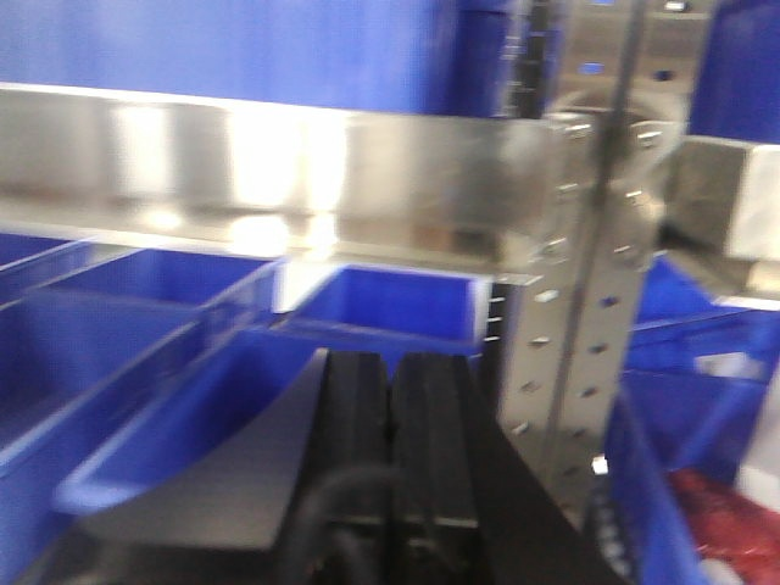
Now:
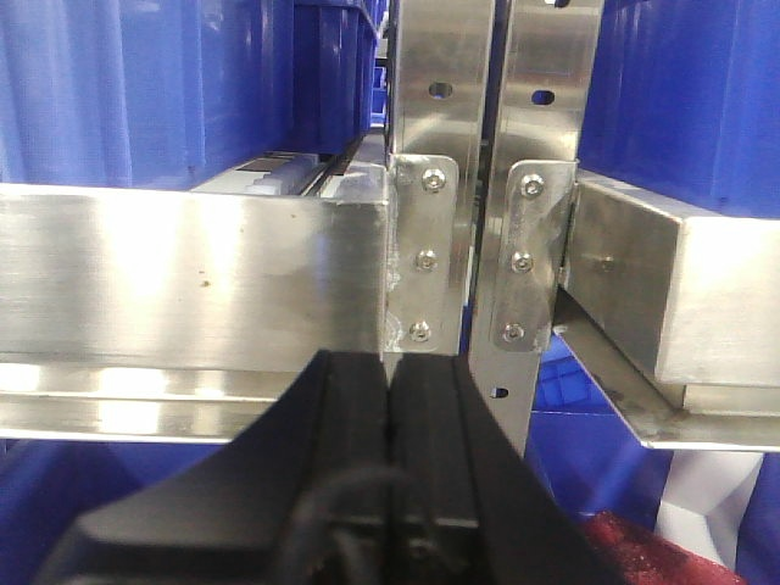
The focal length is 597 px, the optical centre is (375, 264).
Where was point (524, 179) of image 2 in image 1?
[641, 136]
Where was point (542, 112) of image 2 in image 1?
[661, 87]
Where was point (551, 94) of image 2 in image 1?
[669, 73]
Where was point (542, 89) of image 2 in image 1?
[663, 70]
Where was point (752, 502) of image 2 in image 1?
out of view
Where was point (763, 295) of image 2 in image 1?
out of view
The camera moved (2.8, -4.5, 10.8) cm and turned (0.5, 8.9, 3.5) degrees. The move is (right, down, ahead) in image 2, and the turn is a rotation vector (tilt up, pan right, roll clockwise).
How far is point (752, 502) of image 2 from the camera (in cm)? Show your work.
Match in image 1: out of view, so can't triangulate
Estimated depth ≈ 85.6 cm
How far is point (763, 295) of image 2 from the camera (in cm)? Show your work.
Match in image 1: out of view, so can't triangulate
Estimated depth ≈ 24.0 cm
